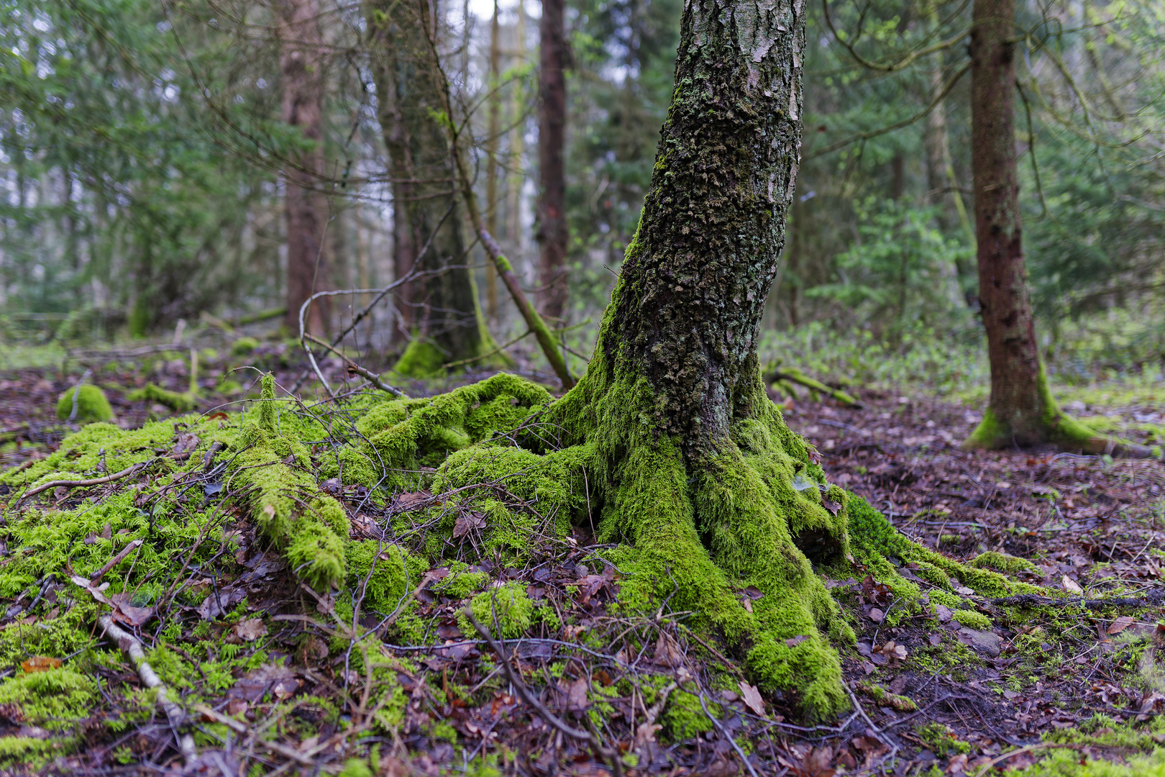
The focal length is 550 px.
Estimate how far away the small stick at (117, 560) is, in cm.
244.7
